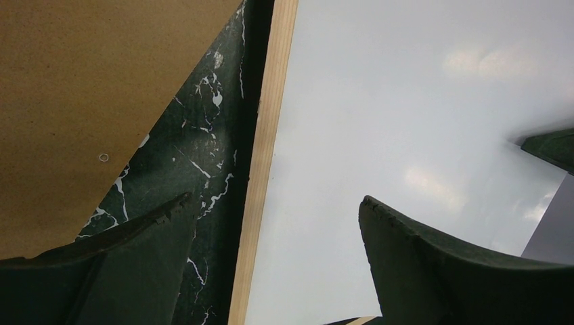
Q1. Could you work out how far sideways the hand needs to shift to line up with the brown backing board at 100,57?
A1. 7.9 centimeters left.

Q2. How far into the scene is the brown backing board at 100,57, counting from the camera?
A2. 13.0 centimeters.

